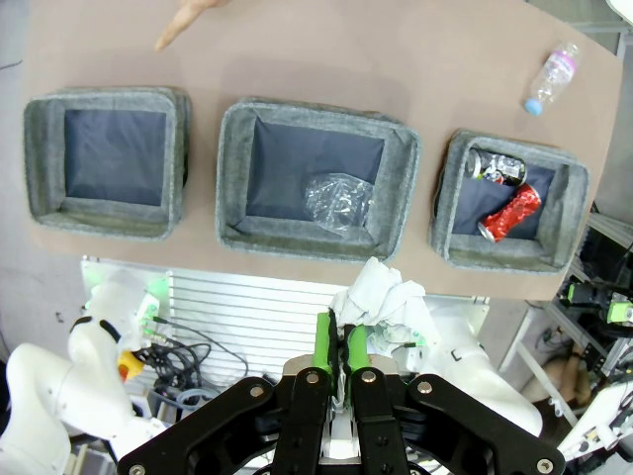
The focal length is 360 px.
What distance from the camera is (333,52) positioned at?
0.50 meters

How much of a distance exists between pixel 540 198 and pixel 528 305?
1.60 metres

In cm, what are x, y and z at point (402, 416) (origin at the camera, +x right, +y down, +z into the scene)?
(2.6, 5.4, 10.2)

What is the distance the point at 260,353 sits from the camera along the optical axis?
2.985ft

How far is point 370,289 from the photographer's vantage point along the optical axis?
0.492 ft

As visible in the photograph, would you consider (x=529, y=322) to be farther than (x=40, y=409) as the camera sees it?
Yes

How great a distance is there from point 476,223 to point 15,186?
79.96 inches

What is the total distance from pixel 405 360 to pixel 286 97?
0.74 m

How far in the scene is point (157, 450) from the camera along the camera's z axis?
0.07 metres

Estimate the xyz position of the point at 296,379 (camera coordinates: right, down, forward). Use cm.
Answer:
(-0.8, 4.4, 11.0)

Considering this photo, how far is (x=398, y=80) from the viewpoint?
524 millimetres

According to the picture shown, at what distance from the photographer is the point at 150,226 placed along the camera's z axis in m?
0.56

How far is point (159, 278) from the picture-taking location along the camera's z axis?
786 millimetres

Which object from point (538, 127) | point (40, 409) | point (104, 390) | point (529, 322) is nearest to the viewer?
point (40, 409)

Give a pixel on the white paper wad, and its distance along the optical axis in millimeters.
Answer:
(381, 295), 149 millimeters

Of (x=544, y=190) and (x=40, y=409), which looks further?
(x=544, y=190)

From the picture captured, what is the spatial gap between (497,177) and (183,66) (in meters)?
0.55

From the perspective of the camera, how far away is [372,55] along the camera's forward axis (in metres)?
0.51
